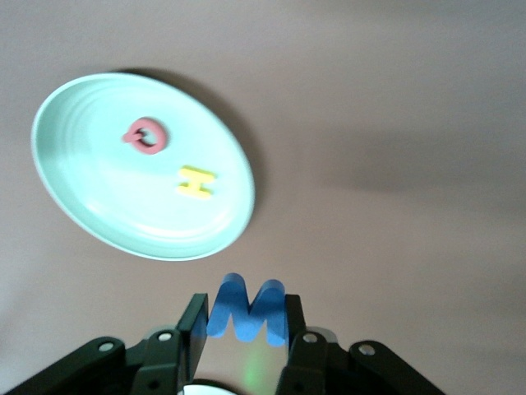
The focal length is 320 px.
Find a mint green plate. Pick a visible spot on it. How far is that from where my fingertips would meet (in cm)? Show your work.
Where the fingertips would meet: at (245, 321), depth ≈ 16.4 cm
Mint green plate: at (176, 203), depth ≈ 32.5 cm
Ahead = object depth − fingertip depth = 32.5 − 16.4 = 16.1 cm
Right of the fingertips ≈ -8.1 cm
Down from the fingertips ≈ -6.0 cm
Total distance = √(ahead² + right² + down²) = √(16.1² + (-8.1)² + (-6.0)²) = 19.0 cm
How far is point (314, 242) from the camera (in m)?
0.345
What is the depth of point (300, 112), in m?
0.259
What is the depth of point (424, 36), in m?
0.217
